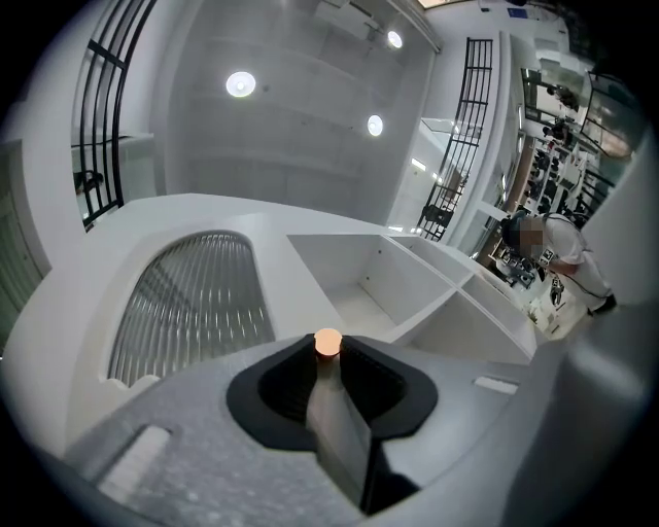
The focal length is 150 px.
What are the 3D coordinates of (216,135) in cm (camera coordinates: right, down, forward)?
(-266.1, -298.6, 262.2)

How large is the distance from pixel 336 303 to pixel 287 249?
0.402 m

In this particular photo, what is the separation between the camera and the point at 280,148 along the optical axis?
349.9 centimetres

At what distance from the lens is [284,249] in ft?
0.717

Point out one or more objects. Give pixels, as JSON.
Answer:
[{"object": "small round copper-coloured knob", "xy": [326, 344]}]

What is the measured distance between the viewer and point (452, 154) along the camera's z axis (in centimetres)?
303.3

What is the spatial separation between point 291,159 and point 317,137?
96.1cm

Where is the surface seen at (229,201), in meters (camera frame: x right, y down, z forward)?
(-1.029, -0.613, 1.399)

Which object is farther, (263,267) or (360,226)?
(360,226)

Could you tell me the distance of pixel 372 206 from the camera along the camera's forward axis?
5.412 meters

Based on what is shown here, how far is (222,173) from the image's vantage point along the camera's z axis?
3.209 meters

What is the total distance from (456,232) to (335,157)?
3964mm

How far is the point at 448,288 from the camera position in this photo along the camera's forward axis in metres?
0.373

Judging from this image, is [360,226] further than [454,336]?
Yes

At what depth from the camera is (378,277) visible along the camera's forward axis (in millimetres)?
601

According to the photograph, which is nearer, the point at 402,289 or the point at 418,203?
the point at 402,289

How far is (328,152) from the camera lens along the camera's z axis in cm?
405.3

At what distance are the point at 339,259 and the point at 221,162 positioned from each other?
14.480 feet
